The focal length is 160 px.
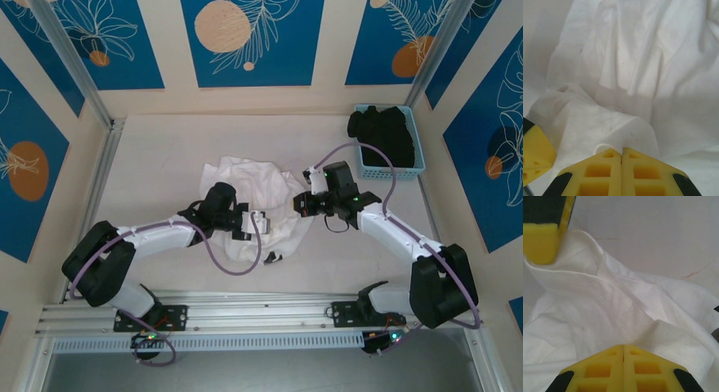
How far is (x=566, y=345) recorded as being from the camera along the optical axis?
8.06 inches

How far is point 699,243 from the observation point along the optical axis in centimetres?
21.2

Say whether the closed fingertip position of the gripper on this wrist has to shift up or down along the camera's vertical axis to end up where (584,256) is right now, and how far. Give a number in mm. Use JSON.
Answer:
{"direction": "up", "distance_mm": 63}

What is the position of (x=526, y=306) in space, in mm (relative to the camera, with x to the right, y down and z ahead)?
(-191, 25, 322)

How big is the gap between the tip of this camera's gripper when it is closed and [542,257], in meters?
0.089

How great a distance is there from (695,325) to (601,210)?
32.6cm

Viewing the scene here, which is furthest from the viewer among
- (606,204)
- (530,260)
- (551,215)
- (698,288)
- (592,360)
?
(606,204)

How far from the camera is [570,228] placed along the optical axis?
374mm

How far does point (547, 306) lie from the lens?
246 mm

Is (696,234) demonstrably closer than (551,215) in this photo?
No

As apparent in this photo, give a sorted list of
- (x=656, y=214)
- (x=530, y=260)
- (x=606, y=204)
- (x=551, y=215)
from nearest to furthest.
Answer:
(x=551, y=215)
(x=530, y=260)
(x=656, y=214)
(x=606, y=204)

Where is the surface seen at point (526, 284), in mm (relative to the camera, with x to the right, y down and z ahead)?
(-212, -20, 357)

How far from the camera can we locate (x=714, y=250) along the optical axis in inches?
7.83

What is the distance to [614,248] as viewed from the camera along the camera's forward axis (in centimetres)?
28.0

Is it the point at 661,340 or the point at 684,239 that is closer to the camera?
the point at 661,340

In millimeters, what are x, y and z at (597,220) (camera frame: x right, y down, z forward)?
(-50, -157, 340)

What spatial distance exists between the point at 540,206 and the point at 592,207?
315 millimetres

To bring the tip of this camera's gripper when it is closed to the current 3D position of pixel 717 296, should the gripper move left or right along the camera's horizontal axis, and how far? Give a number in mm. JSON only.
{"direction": "right", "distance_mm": 103}

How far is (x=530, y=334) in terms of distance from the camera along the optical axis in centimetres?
22.3

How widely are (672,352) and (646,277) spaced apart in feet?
0.462

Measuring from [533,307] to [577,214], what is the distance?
24.2 cm

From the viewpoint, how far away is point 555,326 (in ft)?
0.707

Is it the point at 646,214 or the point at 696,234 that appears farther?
the point at 646,214

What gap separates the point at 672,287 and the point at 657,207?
0.527 ft

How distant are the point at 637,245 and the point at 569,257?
16.0cm

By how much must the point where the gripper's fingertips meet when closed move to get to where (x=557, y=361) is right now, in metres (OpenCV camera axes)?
(-0.081, 0.049, 0.105)

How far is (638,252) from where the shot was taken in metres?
0.252
